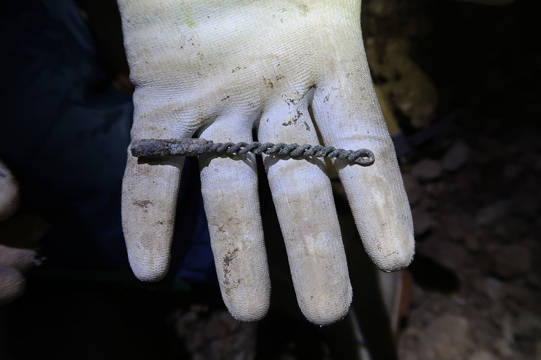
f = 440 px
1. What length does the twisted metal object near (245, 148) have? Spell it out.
nine centimetres
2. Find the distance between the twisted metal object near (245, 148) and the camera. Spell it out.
sixteen centimetres
